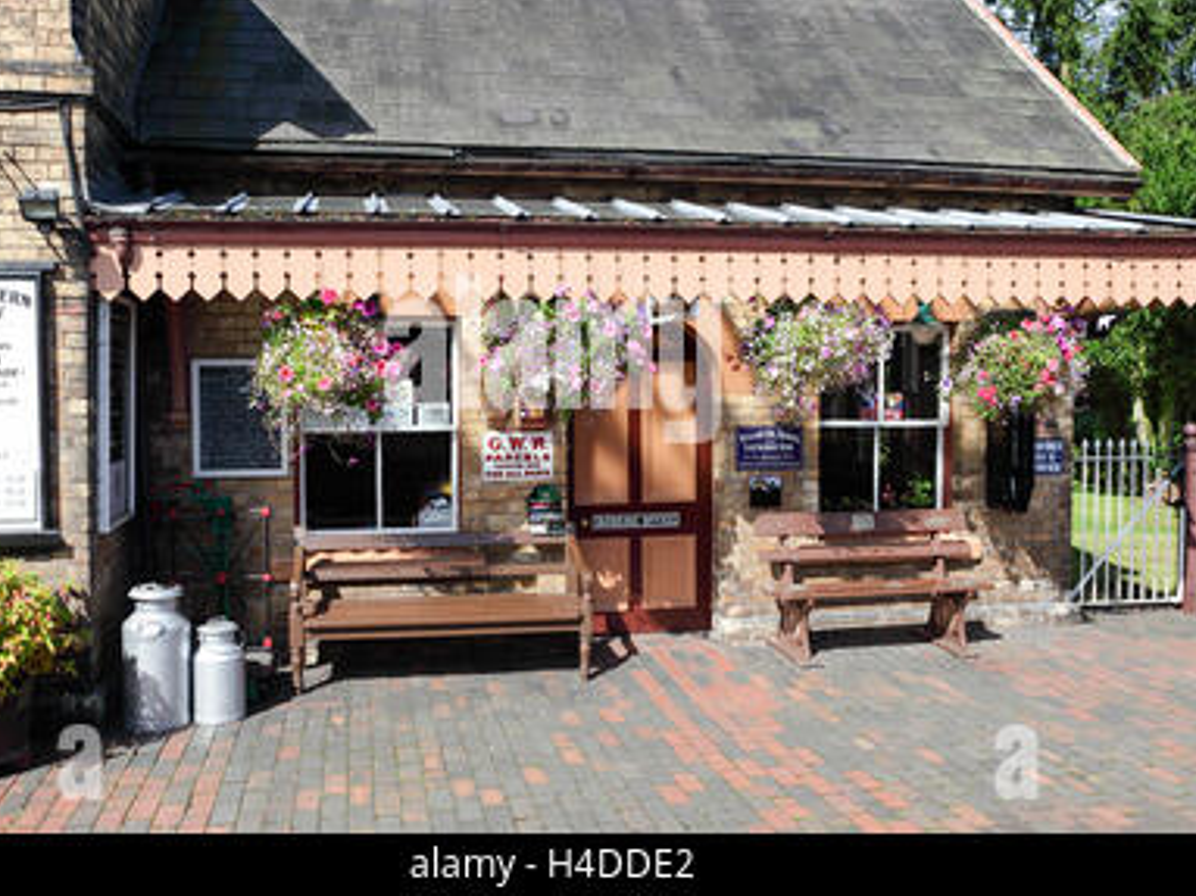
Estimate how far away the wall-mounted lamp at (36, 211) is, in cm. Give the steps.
Edge pixels: (17, 207), (61, 207)
Physical size ~ 25.8 cm
Size in the image = 61 - 17 = 44 px
Focal length ~ 960 px
Depth = focal length * physical size / size in the image = 960 * 25.8 / 44 = 562.9 cm
